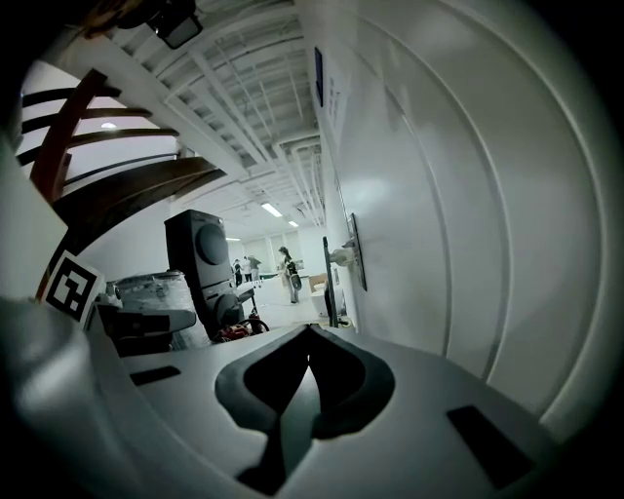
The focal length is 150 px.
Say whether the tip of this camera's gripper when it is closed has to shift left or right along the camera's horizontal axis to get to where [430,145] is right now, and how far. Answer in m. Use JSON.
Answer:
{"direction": "right", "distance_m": 0.151}

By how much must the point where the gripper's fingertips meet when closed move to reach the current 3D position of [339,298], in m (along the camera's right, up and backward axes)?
(0.573, -0.842, -2.570)

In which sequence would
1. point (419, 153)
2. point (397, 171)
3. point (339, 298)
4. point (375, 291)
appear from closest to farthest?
point (419, 153)
point (397, 171)
point (375, 291)
point (339, 298)

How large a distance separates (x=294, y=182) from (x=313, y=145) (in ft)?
2.703

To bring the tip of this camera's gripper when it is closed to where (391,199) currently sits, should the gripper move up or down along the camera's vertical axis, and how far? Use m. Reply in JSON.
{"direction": "up", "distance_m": 0.155}

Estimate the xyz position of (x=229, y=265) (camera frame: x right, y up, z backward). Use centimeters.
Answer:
(-102.5, -18.2, -174.7)

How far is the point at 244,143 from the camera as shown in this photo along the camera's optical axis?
51.35 inches

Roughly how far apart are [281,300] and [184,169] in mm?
3961

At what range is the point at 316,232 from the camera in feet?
20.936

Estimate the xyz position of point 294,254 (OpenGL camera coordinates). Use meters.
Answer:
(-0.652, -0.156, -6.431)

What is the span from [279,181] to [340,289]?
8.167 feet

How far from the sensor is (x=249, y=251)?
628.1 cm

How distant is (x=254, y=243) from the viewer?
20.722 feet

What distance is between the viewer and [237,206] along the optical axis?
11.354ft

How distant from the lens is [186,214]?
1.228 metres

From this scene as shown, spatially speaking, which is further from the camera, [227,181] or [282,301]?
[282,301]

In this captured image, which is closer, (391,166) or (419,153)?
(419,153)

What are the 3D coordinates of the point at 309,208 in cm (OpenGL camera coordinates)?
(-0.6, 120.3, -399.4)

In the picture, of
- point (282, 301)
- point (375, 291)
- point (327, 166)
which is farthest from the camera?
point (282, 301)

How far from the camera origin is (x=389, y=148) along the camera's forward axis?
21.0cm

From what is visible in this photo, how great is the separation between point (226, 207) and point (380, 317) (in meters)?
3.963

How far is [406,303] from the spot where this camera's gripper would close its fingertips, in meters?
0.265

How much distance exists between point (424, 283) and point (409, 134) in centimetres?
22.3

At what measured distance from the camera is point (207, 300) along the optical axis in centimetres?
127.0

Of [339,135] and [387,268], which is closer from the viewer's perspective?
[387,268]

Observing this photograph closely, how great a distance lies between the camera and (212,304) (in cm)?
131.6

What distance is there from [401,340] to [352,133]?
570mm
